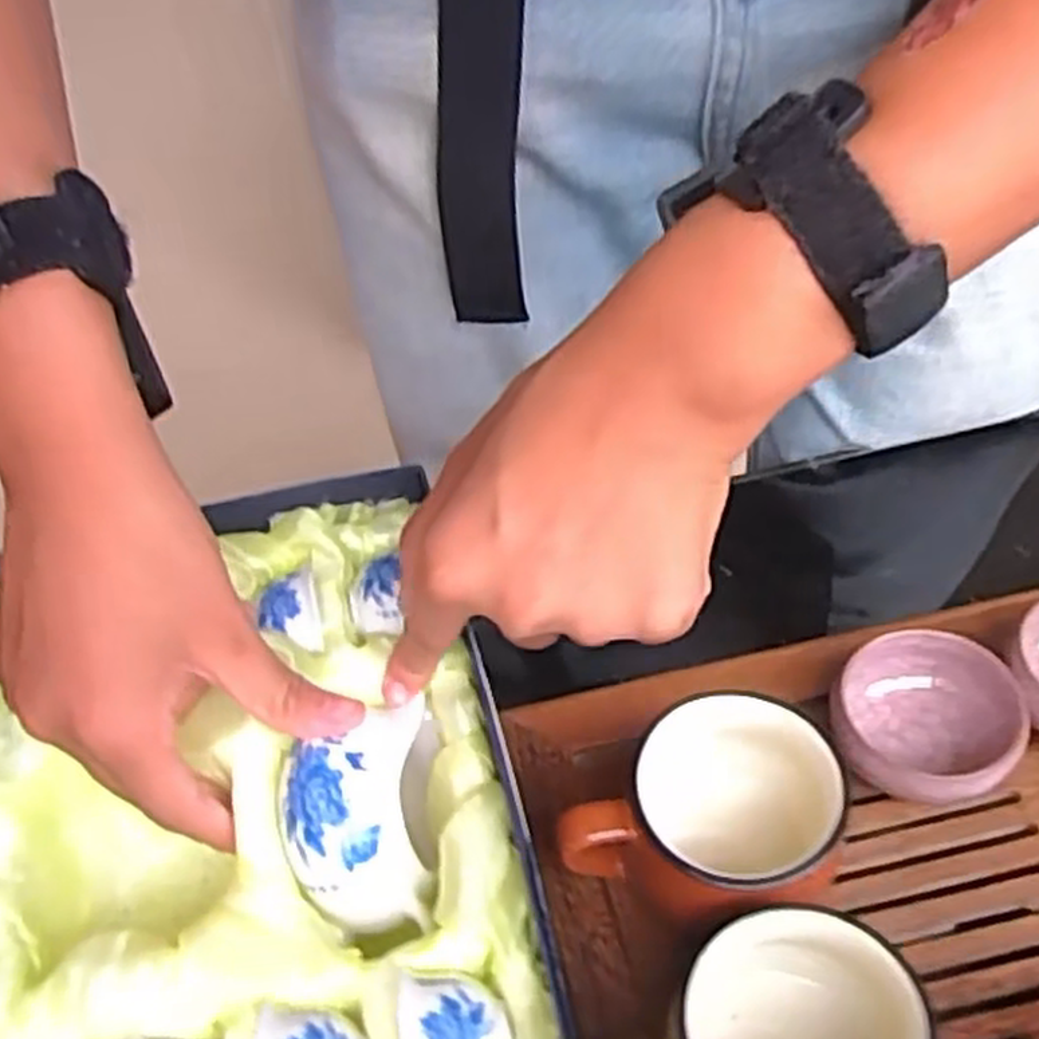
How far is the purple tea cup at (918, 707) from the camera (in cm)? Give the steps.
Edge pixels: (830, 717), (1029, 717)
Real size ~ 7.3 cm
Size in pixels = 1029 - 830 = 199 px
Focal length ~ 1030 px
Depth = focal length * real size / size in pixels = 1030 * 7.3 / 199 = 37.8 cm
